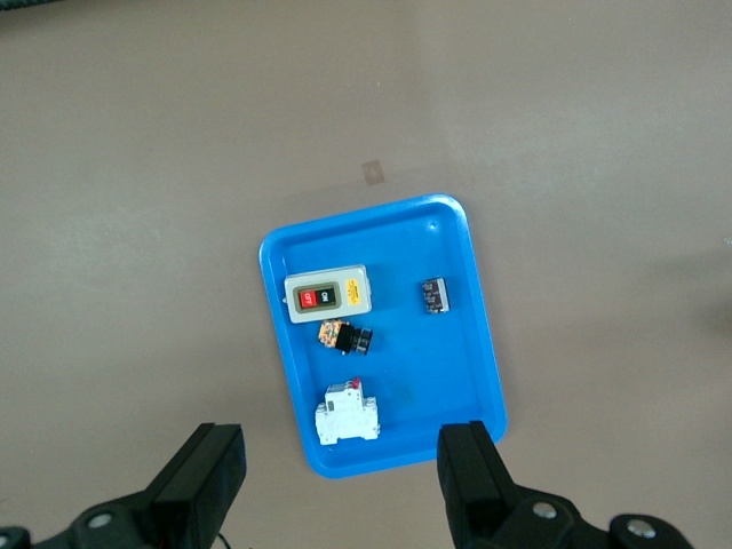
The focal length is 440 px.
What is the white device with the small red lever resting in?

A blue tray

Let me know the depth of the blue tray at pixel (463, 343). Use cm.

58.1

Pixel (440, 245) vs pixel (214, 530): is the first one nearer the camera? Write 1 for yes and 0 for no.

0

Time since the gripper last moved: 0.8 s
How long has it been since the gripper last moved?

It has been 0.8 s since the gripper last moved.

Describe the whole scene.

A blue tray holding four small electrical-looking parts sits on a plain greyish-beige surface. Among them are a pale box with red and black buttons and a white device with a red lever. Two black gripper fingers reach in from the bottom edge of the photo.

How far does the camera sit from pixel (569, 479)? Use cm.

59.3

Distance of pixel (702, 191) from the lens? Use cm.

56.1

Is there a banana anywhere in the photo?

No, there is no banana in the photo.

